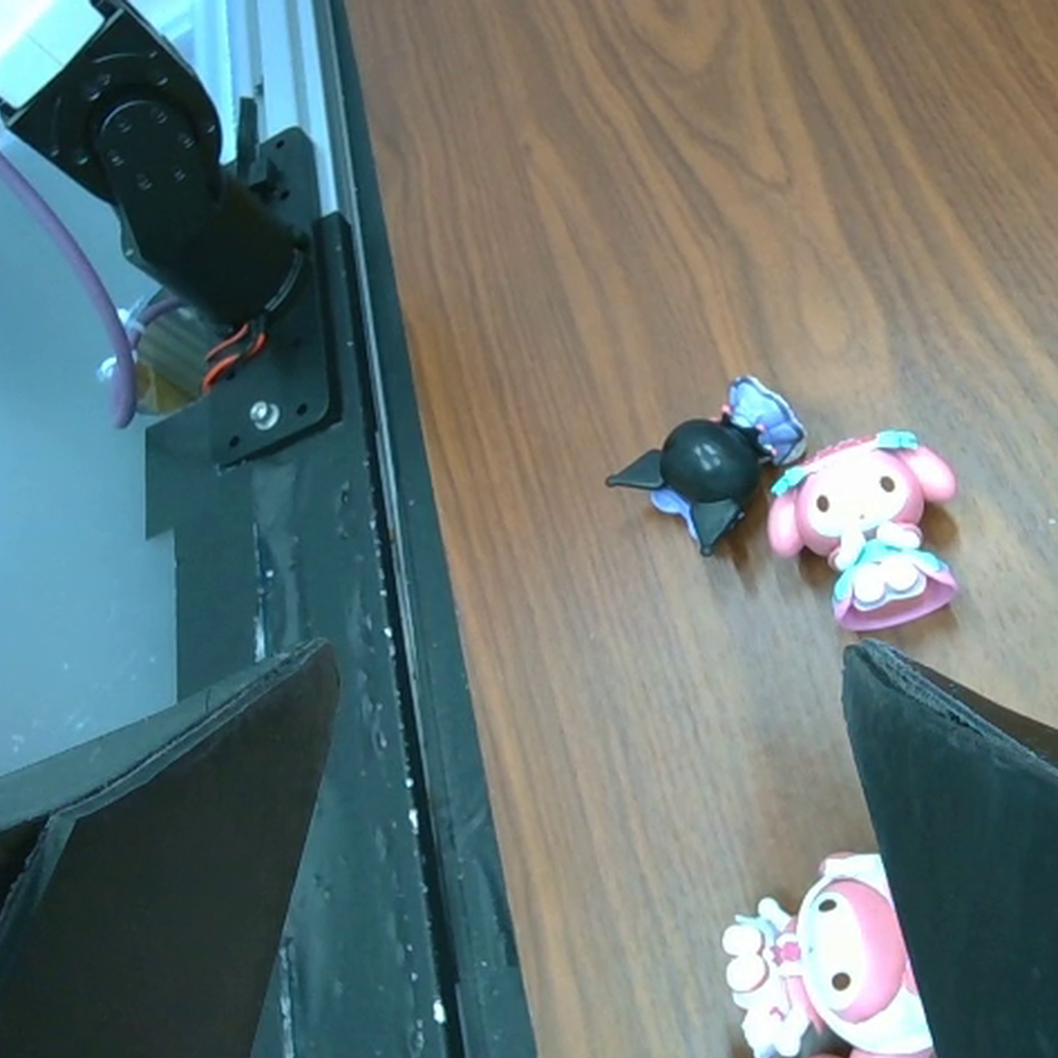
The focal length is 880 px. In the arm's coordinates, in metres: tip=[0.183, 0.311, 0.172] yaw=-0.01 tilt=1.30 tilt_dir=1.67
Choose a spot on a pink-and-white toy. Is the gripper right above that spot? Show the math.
Pink-and-white toy: pixel (830, 967)
Spot straight below the gripper: (772, 781)
Error right in the picture ≈ 0.019 m
Error up in the picture ≈ -0.054 m
Picture right, in the arm's axes = (cos(yaw), sin(yaw)) = (cos(-0.01), sin(-0.01)) = (1.000, -0.010)
Picture up, in the arm's axes = (-sin(yaw), cos(yaw)) = (0.010, 1.000)
Move = error right · picture right + error up · picture up = 0.019 · (1.000, -0.010) + (-0.054) · (0.010, 1.000) = (0.018, -0.054) m
New position = tip + move = (0.183, 0.311) + (0.018, -0.054) = (0.201, 0.257) m
Distance to move = √(0.018² + (-0.054)²) = 0.057 m
Lined up (within 0.02 m)? 0.057 ≥ 0.02, so no
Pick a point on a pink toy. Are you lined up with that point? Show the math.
Pink toy: pixel (851, 504)
Spot straight below the gripper: (772, 781)
Error right in the picture ≈ 0.038 m
Error up in the picture ≈ 0.073 m
Picture right, in the arm's axes = (cos(yaw), sin(yaw)) = (cos(-0.01), sin(-0.01)) = (1.000, -0.010)
Picture up, in the arm's axes = (-sin(yaw), cos(yaw)) = (0.010, 1.000)
Move = error right · picture right + error up · picture up = 0.038 · (1.000, -0.010) + 0.073 · (0.010, 1.000) = (0.039, 0.073) m
New position = tip + move = (0.183, 0.311) + (0.039, 0.073) = (0.222, 0.384) m
Distance to move = √(0.039² + 0.073²) = 0.083 m
Lined up (within 0.02 m)? 0.083 ≥ 0.02, so no
